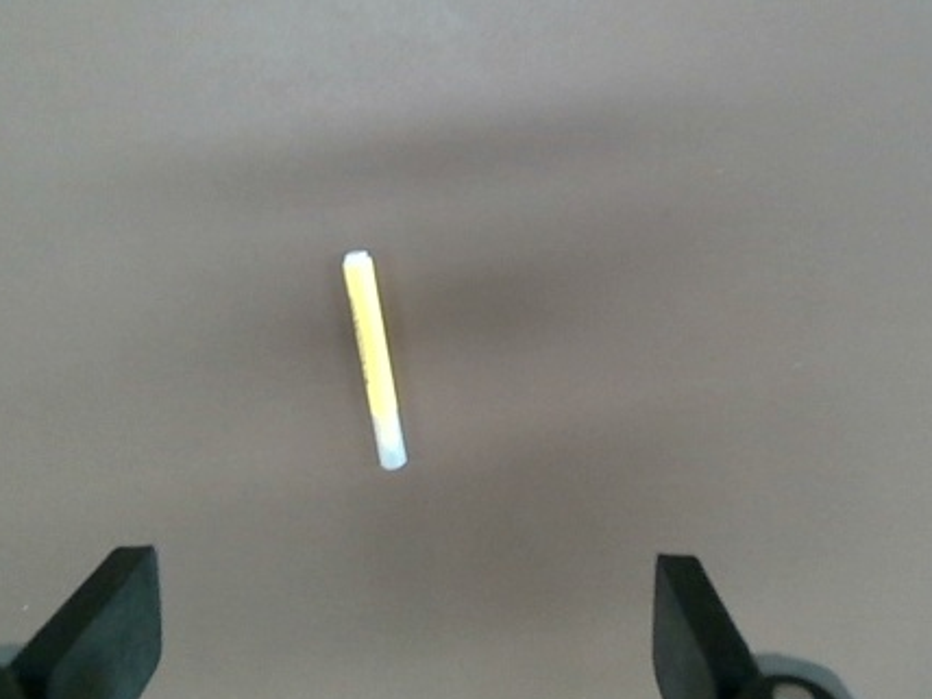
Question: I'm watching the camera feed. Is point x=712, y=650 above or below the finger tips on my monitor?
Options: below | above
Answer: below

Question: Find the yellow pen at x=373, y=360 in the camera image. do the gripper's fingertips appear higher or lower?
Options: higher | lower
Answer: lower

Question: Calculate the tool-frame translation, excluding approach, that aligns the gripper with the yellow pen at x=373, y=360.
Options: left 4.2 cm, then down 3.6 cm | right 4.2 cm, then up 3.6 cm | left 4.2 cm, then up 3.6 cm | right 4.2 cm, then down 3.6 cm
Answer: left 4.2 cm, then down 3.6 cm

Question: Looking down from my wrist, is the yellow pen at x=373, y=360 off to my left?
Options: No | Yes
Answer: Yes

